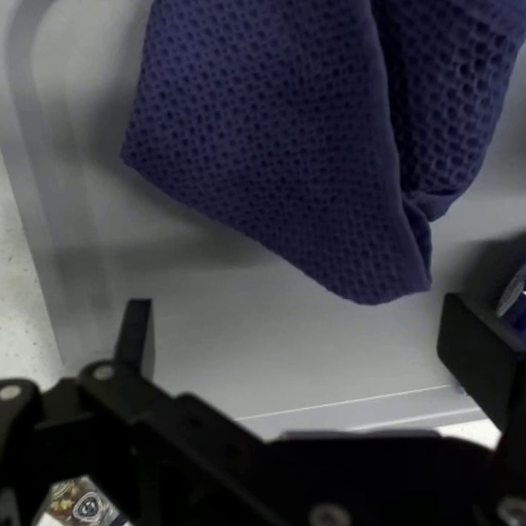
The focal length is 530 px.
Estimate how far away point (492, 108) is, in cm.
18.0
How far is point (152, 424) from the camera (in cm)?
9.0
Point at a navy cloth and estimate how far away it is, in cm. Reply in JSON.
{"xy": [313, 117], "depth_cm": 21.1}
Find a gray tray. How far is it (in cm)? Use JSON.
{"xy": [304, 360], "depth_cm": 33.7}
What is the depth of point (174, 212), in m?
0.284
